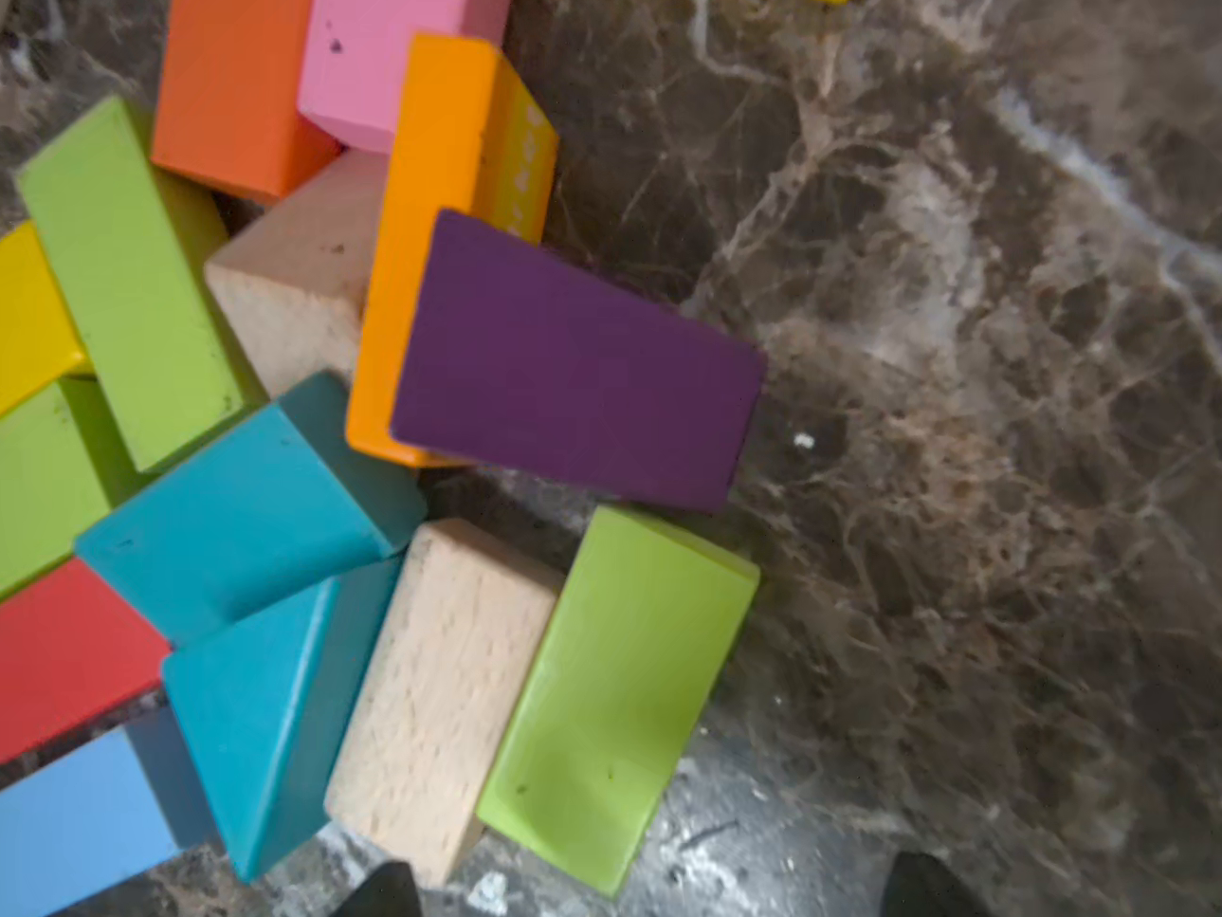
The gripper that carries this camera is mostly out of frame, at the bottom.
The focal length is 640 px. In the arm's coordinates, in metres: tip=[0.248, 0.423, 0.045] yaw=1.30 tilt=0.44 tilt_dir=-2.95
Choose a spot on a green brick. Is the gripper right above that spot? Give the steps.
Green brick: at (614, 696)
Where the gripper would land: (692, 792)
Error right in the image: about -0.011 m
Error up in the image: about 0.022 m
Image right, in the arm's axes = (cos(yaw), sin(yaw)) = (cos(1.30), sin(1.30)) = (0.267, 0.964)
Image up, in the arm's axes = (-sin(yaw), cos(yaw)) = (-0.964, 0.267)
Move = error right * image right + error up * image up = -0.011 * (0.267, 0.964) + 0.022 * (-0.964, 0.267) = (-0.024, -0.005) m
New position = tip + move = (0.248, 0.423) + (-0.024, -0.005) = (0.224, 0.418) m
Distance to move = sqrt((-0.024)^2 + (-0.005)^2) = 0.025 m
Lined up (within 0.02 m)? 0.025 >= 0.02, so no
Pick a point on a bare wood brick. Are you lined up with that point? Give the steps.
Bare wood brick: at (439, 691)
Where the gripper would land: (692, 792)
Error right in the image: about -0.046 m
Error up in the image: about 0.020 m
Image right, in the arm's axes = (cos(yaw), sin(yaw)) = (cos(1.30), sin(1.30)) = (0.267, 0.964)
Image up, in the arm's axes = (-sin(yaw), cos(yaw)) = (-0.964, 0.267)
Move = error right * image right + error up * image up = -0.046 * (0.267, 0.964) + 0.020 * (-0.964, 0.267) = (-0.032, -0.039) m
New position = tip + move = (0.248, 0.423) + (-0.032, -0.039) = (0.216, 0.384) m
Distance to move = sqrt((-0.032)^2 + (-0.039)^2) = 0.050 m
Lined up (within 0.02 m)? 0.050 >= 0.02, so no
